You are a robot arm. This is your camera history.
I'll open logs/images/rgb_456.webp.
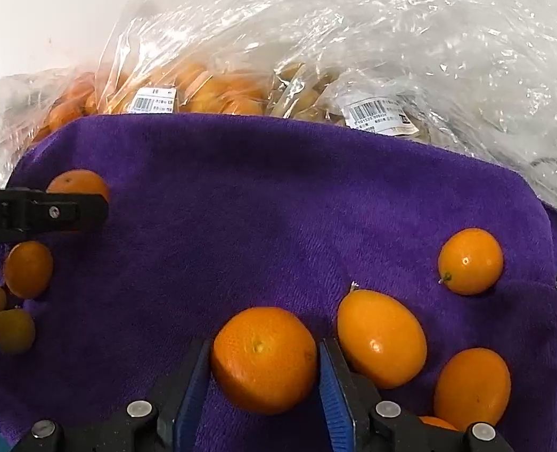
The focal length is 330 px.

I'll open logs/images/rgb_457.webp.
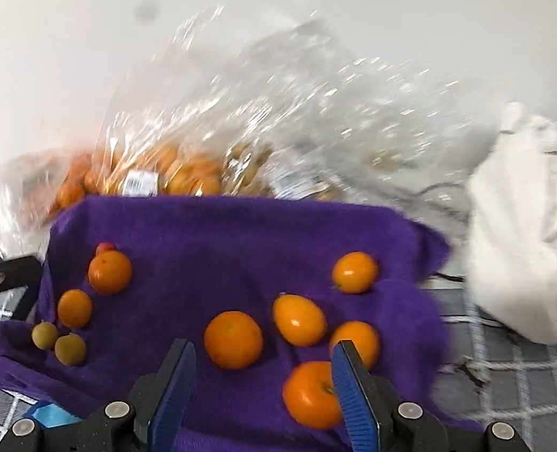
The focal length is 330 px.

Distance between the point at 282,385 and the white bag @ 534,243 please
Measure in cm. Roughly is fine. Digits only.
21

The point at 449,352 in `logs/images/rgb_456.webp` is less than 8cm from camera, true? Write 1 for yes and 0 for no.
0

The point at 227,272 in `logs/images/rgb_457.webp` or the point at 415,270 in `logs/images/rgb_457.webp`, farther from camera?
point at 227,272 in `logs/images/rgb_457.webp`

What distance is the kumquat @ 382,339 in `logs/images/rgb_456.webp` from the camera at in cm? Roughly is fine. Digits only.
11

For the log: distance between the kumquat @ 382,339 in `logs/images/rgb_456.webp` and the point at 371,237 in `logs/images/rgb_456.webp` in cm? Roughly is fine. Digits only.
7

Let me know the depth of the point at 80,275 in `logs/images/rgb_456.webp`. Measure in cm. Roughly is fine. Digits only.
16

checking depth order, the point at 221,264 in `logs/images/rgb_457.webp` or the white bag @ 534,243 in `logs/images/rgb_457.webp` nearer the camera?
white bag @ 534,243 in `logs/images/rgb_457.webp`

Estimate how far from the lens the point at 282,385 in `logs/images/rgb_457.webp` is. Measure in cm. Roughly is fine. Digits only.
20

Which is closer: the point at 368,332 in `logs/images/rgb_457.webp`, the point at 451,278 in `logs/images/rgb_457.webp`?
point at 368,332 in `logs/images/rgb_457.webp`

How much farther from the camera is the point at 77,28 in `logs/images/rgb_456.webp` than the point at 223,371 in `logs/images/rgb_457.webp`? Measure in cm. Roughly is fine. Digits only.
9

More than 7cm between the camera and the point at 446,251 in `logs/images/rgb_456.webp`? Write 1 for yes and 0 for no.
1

